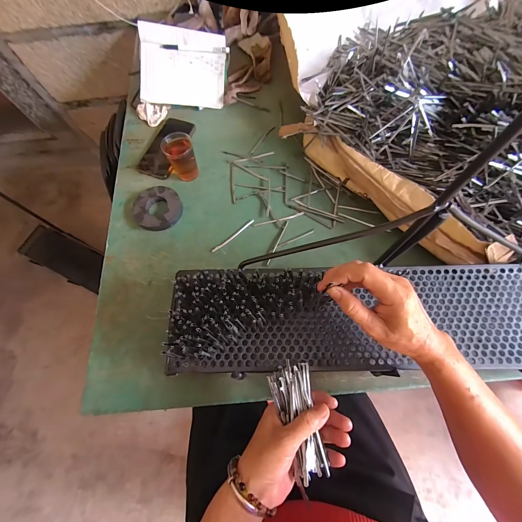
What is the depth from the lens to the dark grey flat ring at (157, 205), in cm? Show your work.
Edge pixels: (131, 209), (182, 209)
Physical size across the view ≈ 10.5 cm
Apparent size = 182 - 131 = 51 px
Focal length ≈ 250 px
Distance = focal length × physical size / apparent size = 250 × 10.5 / 51 = 51.5 cm
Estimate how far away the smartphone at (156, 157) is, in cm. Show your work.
Edge pixels: (181, 120), (150, 176)
Physical size across the view ≈ 14.7 cm
Apparent size = √((181 - 150)² + (176 - 120)²) = 64 px
Distance = focal length × physical size / apparent size = 250 × 14.7 / 64 = 57.4 cm
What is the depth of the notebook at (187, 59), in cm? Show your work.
Edge pixels: (139, 64), (226, 64)
Physical size across the view ≈ 20.9 cm
Apparent size = 226 - 139 = 87 px
Distance = focal length × physical size / apparent size = 250 × 20.9 / 87 = 60.1 cm
